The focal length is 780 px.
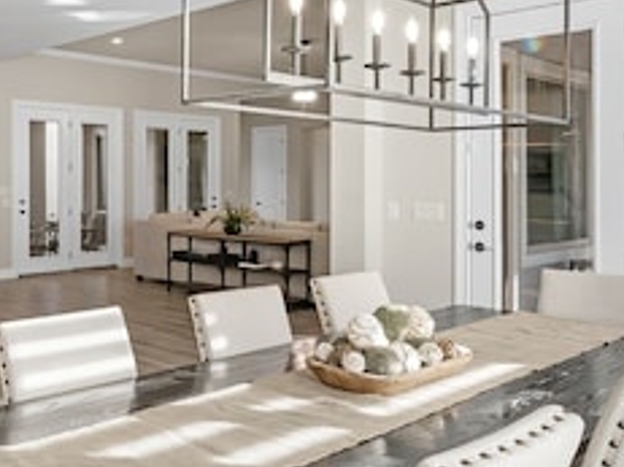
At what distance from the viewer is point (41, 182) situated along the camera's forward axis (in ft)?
32.5

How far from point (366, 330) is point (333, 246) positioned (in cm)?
299

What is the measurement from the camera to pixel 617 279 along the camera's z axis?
11.9 feet

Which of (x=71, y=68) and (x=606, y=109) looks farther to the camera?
(x=71, y=68)

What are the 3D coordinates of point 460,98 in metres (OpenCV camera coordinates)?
(0.84, -0.83, 5.06)

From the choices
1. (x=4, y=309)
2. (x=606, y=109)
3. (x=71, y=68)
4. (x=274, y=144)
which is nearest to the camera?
(x=606, y=109)

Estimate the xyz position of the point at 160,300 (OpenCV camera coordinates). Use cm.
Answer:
(-163, 71, 815)

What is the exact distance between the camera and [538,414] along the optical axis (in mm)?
1422

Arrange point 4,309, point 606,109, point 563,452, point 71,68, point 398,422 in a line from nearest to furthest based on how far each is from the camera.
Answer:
point 563,452, point 398,422, point 606,109, point 4,309, point 71,68

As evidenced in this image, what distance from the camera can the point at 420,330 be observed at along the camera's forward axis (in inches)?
93.4

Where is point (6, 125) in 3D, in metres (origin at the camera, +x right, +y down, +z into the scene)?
(-3.92, -1.39, 9.42)

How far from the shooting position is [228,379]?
2.25 meters

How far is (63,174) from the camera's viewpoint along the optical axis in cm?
1009

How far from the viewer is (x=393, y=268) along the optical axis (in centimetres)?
522

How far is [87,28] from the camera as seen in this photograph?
739 centimetres

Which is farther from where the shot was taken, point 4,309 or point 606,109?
point 4,309

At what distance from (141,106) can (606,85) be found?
25.4ft

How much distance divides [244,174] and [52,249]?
403 centimetres

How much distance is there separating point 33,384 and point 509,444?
4.19 ft

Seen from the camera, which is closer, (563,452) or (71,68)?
(563,452)

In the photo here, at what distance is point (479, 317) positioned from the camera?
3.54m

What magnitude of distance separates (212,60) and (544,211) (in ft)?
21.0

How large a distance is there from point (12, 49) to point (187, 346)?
14.7 ft
